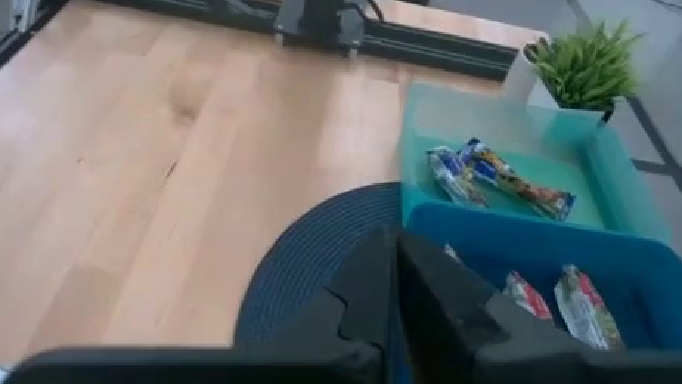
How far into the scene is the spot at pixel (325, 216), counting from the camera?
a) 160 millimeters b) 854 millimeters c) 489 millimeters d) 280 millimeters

c

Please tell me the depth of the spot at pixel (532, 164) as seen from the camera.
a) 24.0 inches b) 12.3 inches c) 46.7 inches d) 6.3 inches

a

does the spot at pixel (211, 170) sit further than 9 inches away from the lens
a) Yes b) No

a

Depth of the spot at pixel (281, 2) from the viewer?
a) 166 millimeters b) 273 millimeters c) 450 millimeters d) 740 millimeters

d

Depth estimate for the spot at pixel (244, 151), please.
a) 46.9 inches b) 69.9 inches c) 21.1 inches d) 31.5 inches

c

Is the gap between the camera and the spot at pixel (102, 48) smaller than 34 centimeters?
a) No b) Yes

a

